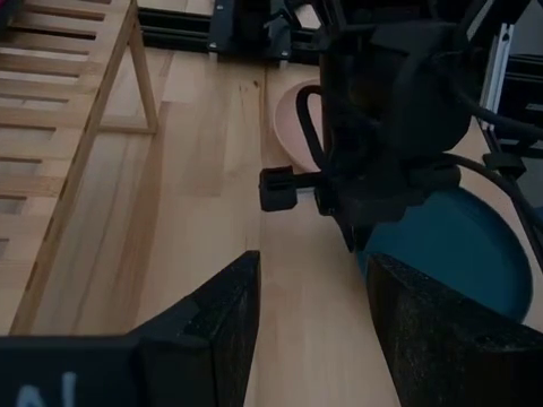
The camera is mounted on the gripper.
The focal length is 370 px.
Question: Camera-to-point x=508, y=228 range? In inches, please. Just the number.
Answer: 15.9

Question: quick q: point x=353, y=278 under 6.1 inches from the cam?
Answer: no

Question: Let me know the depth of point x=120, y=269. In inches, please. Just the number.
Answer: 14.2

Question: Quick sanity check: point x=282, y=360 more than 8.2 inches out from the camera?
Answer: yes

